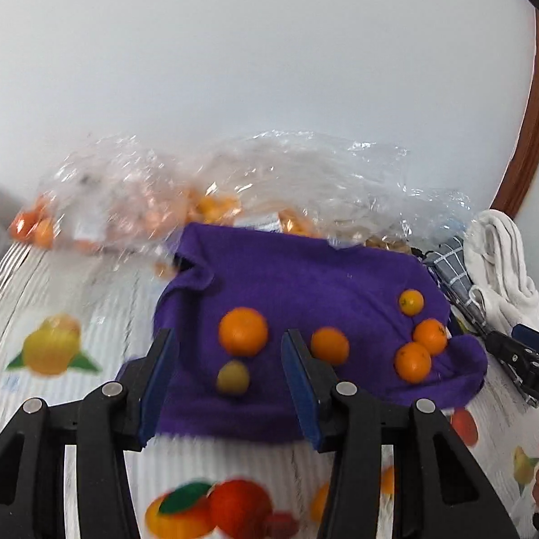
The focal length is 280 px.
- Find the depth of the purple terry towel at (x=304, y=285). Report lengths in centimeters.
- 30.3 cm
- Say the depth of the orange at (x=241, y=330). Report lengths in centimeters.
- 21.2 cm
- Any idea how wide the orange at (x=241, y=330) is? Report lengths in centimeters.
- 3.9 cm
